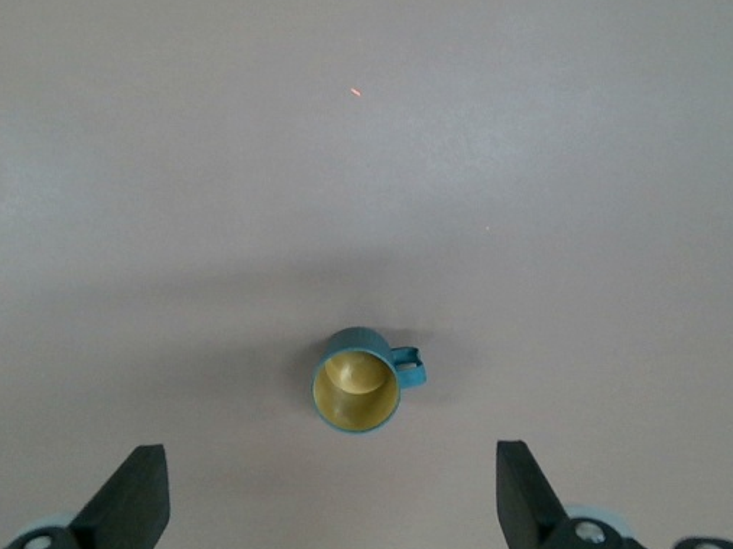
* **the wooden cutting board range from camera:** Wooden cutting board not visible
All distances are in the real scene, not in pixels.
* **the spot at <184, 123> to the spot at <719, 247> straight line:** 57 centimeters
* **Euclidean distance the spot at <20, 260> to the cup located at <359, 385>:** 39 centimeters
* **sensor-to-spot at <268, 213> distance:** 59 centimeters
